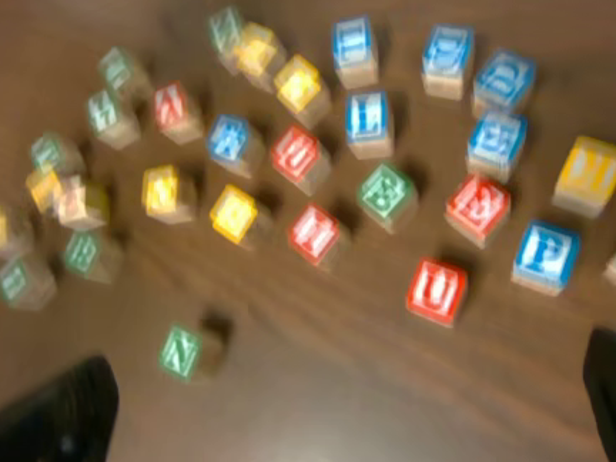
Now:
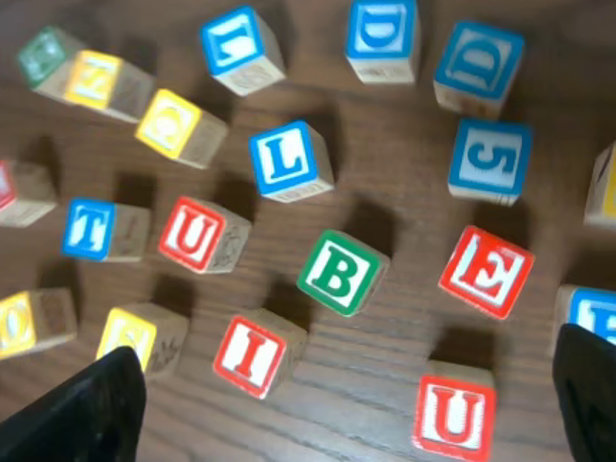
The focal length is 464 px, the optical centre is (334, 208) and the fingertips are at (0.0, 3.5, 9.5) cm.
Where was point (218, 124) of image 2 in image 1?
[327, 91]
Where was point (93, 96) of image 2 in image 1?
[249, 52]
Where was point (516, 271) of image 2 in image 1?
[498, 206]
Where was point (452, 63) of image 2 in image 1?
[487, 73]
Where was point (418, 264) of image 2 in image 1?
[437, 207]
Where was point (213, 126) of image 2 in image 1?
[324, 90]
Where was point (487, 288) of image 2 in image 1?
[476, 219]
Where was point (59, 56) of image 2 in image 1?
[233, 24]
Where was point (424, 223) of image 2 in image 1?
[447, 178]
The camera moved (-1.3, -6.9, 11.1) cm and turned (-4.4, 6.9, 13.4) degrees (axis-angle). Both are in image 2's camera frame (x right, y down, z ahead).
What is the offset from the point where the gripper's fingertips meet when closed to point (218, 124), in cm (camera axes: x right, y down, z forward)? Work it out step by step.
Same point in image 1: (327, 91)
Lens distortion: small
Without the rotation = (327, 91) rotated by (4.4, -6.9, -13.4) degrees = (238, 62)
Parallax in y = 62 − 124 = -62 px
Pixels from centre = 62 − 208 = -146 px
Depth = (focal length × move down − pixels from centre × move ahead) / parallax = (464 × (-6.9) − (-146) × 11.1) / (-62) = (-3201.6 − (-1620.6)) / (-62) = -1581 / (-62) = 25.5 cm
Right of the camera = (x − centre x) × depth / focal length = (218 − 334) × 25.5 / 464 = -6.4 cm
Down from the camera = (y − centre y) × depth / focal length = (124 − 208) × 25.5 / 464 = -4.6 cm
From the fingertips = (right, down, depth) − fingertips = (-6.4, -4.6, 25.5) − (0.0, 3.5, 9.5) = (-6.4, -8.1, 16.0) cm
Would closing now pinch that exact spot? no
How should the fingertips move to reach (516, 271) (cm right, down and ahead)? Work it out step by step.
Same point in image 1: (498, 206)
Lens distortion: small
Without the rotation = (498, 206) rotated by (4.4, -6.9, -13.4) degrees = (430, 141)
Parallax in y = 141 − 271 = -130 px
Pixels from centre = 141 − 208 = -67 px
Depth = (focal length × move down − pixels from centre × move ahead) / parallax = (464 × (-6.9) − (-67) × 11.1) / (-130) = (-3201.6 − (-743.7)) / (-130) = -2457.9 / (-130) = 18.9 cm
Right of the camera = (x − centre x) × depth / focal length = (516 − 334) × 18.9 / 464 = 7.4 cm
Down from the camera = (y − centre y) × depth / focal length = (271 − 208) × 18.9 / 464 = 2.6 cm
From the fingertips = (right, down, depth) − fingertips = (7.4, 2.6, 18.9) − (0.0, 3.5, 9.5) = (7.4, -0.9, 9.4) cm
Would closing now pinch that exact spot? no
